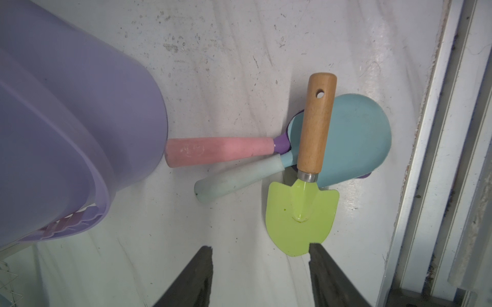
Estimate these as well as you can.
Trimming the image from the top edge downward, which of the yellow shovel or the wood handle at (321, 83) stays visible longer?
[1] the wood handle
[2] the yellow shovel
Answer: 2
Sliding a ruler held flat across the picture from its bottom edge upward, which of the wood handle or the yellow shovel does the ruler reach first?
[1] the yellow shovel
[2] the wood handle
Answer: 1
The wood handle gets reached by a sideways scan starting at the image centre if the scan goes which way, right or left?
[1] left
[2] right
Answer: 2
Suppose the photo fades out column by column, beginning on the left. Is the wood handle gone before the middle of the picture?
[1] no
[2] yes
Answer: 1
